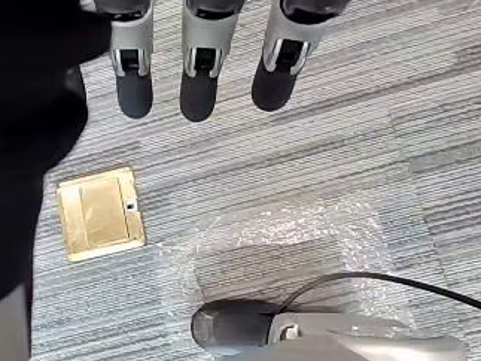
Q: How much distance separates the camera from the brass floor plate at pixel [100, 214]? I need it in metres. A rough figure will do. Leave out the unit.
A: 0.61
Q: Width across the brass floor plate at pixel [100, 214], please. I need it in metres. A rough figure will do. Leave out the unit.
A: 0.11
